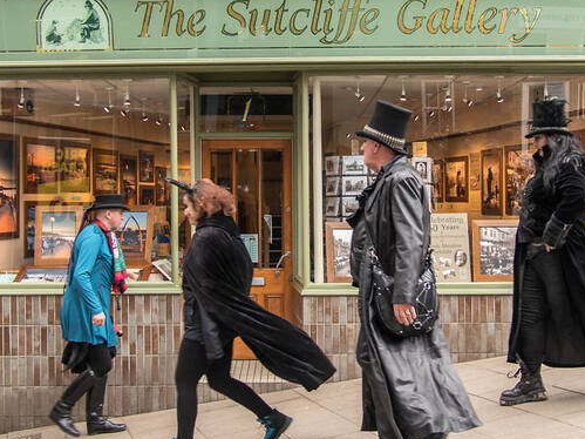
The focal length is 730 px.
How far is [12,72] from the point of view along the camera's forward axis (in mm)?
6720

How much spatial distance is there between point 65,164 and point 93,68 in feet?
3.46

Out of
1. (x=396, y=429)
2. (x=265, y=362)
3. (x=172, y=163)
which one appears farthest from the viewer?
(x=172, y=163)

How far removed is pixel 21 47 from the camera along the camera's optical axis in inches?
261

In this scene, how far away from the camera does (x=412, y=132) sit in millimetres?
7256

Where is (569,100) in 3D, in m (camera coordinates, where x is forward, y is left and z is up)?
(7.06, -2.61, 1.13)

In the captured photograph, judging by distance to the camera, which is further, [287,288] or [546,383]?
[287,288]

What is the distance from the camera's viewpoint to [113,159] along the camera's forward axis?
7200 millimetres

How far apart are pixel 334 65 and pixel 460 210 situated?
1868mm

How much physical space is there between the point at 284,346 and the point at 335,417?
124cm

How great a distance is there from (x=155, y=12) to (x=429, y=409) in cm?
442

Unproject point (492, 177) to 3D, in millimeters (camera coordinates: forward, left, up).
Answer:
(7261, -1953, 407)

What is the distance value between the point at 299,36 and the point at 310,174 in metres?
1.29

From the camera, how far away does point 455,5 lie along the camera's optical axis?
6730 millimetres

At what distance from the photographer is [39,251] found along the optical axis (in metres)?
7.06

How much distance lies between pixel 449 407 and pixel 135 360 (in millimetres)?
3564

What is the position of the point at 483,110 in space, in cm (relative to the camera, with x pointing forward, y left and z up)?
(725, -186, 106)

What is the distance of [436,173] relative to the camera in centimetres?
722

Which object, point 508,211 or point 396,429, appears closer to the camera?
point 396,429

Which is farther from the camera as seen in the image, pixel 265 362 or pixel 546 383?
pixel 546 383

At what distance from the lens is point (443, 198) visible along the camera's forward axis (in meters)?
7.19

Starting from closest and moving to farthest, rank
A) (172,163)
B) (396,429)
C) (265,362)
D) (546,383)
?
(396,429), (265,362), (546,383), (172,163)

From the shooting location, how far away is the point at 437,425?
156 inches
